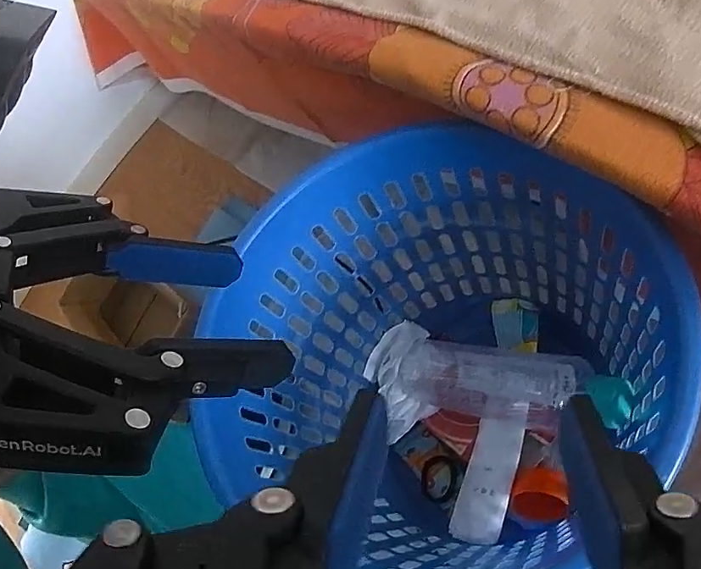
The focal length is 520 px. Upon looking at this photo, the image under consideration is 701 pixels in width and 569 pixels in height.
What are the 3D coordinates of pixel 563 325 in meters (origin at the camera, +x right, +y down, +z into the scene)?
(0.169, 0.034, 0.392)

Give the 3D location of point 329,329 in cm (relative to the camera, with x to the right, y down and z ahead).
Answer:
(-1.5, 3.2, 37.0)

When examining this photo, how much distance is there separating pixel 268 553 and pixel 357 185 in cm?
25.7

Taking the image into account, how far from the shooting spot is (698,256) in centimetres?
19.0

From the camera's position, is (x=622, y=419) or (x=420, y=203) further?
(x=420, y=203)

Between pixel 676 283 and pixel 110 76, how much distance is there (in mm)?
877

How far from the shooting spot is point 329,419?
1.235 ft

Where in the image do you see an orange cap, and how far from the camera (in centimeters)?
(537, 499), 34.2 centimeters

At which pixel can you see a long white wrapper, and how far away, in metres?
(492, 476), 0.359 metres

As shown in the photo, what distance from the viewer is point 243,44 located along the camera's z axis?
342 mm

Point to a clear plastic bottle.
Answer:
[496,377]

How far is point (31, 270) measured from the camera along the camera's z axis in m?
0.17

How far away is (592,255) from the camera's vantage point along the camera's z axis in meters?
0.28

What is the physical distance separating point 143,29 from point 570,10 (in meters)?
0.51

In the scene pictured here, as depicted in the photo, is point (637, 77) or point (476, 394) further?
point (476, 394)

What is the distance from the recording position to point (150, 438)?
0.12 meters

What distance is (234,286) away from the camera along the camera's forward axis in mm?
292

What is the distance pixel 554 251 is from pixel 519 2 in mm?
165

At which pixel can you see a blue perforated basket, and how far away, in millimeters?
(675,356), 186 millimeters

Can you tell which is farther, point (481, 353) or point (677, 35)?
point (481, 353)

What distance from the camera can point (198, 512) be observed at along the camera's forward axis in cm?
39.8
